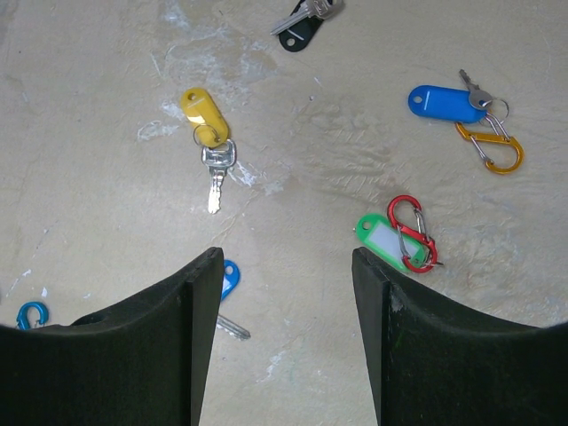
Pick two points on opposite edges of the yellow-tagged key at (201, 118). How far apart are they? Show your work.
Physical span ~ 2.3 cm
Edges: (191, 124), (219, 110)
Span in the image = sqrt((219 - 191)**2 + (124 - 110)**2) = 31 px
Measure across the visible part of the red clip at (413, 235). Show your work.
Physical span ~ 5.1 cm
Edges: (400, 196), (425, 272)
Span in the image = sqrt((425 - 400)**2 + (272 - 196)**2) = 80 px
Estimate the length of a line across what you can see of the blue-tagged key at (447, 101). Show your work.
Physical span ~ 2.1 cm
Edges: (445, 119), (449, 88)
Span in the image = sqrt((449 - 445)**2 + (119 - 88)**2) = 31 px
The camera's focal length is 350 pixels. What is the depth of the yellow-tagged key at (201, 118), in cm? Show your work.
Depth = focal length * physical span / span in the image = 350 * 2.3 / 31 = 26.0 cm
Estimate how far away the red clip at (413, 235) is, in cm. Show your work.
Depth = focal length * physical span / span in the image = 350 * 5.1 / 80 = 22.3 cm
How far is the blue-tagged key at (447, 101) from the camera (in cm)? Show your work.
Depth = focal length * physical span / span in the image = 350 * 2.1 / 31 = 23.7 cm
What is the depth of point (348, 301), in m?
0.235
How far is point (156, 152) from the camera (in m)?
0.259
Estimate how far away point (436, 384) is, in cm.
6.5
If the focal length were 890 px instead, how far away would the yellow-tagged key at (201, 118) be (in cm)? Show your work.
Depth = focal length * physical span / span in the image = 890 * 2.3 / 31 = 66.0 cm
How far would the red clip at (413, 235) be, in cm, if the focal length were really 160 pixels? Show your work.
Depth = focal length * physical span / span in the image = 160 * 5.1 / 80 = 10.2 cm
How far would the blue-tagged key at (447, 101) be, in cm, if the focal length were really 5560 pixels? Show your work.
Depth = focal length * physical span / span in the image = 5560 * 2.1 / 31 = 376.6 cm
